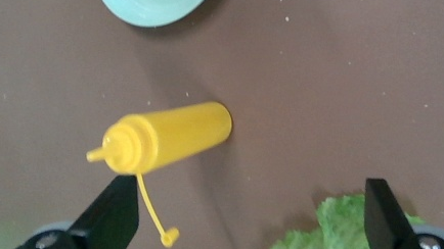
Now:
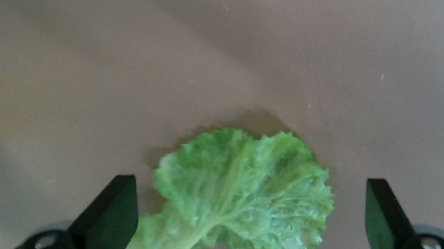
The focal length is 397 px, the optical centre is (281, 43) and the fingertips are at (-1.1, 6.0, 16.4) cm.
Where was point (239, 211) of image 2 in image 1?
out of view
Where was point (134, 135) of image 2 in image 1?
[315, 174]
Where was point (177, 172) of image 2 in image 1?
[330, 213]
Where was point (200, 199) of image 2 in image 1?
[339, 238]
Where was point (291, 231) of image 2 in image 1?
out of view
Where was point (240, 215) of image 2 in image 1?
out of view
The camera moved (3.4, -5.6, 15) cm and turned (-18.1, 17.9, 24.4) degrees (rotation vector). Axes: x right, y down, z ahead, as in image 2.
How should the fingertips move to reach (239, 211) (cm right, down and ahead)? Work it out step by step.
Same point in image 1: out of view, so can't triangulate
Depth by eye ~ 26.3 cm
Right of the camera = (x - centre x) * depth / focal length = (239 - 281) * 26.3 / 397 = -2.8 cm
Down from the camera = (y - centre y) * depth / focal length = (211 - 43) * 26.3 / 397 = 11.1 cm
Offset = (right, down, depth) - fingertips = (-2.8, 11.1, 26.3) - (-1.1, 6.0, 16.4) = (-1.7, 5.1, 9.9) cm
Between the fingers? no
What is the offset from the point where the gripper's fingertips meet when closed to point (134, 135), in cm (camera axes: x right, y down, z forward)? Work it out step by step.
Same point in image 1: (315, 174)
Lens distortion: small
Corrected for the turn = (315, 174) rotated by (18.1, -17.9, -24.4) degrees = (217, 49)
Parallax in y = 49 - 135 = -86 px
Pixels from centre = 49 - 43 = 6 px
Depth = (focal length * move down - pixels from centre * move ahead) / parallax = (397 * (-5.6) - 6 * 15) / (-86) = (-2223.2 - 90) / (-86) = -2313.2 / (-86) = 26.9 cm
Right of the camera = (x - centre x) * depth / focal length = (134 - 281) * 26.9 / 397 = -10.0 cm
Down from the camera = (y - centre y) * depth / focal length = (135 - 43) * 26.9 / 397 = 6.2 cm
Offset = (right, down, depth) - fingertips = (-10.0, 6.2, 26.9) - (-1.1, 6.0, 16.4) = (-8.9, 0.2, 10.5) cm
Between the fingers? no
